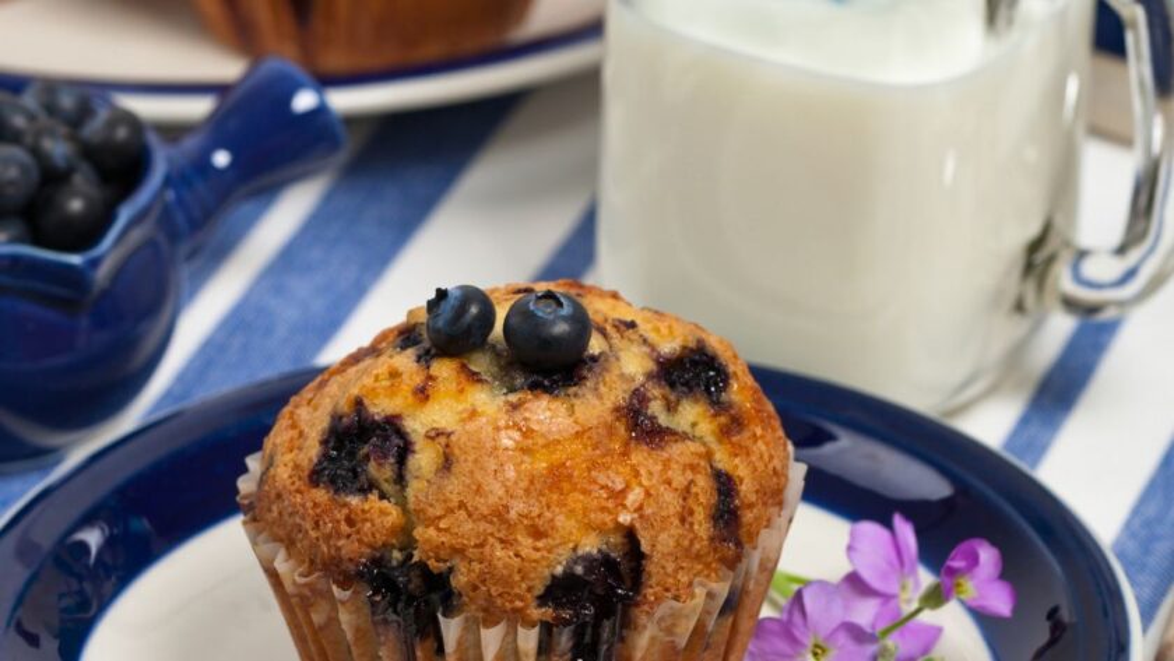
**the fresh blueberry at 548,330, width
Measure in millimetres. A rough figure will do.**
12 mm.

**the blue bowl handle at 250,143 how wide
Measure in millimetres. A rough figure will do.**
19 mm.

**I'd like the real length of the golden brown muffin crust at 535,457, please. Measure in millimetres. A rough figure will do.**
73 mm.

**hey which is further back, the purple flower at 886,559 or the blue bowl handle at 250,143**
The blue bowl handle.

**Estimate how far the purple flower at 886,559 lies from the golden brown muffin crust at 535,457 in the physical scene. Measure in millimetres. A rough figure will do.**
66 mm.

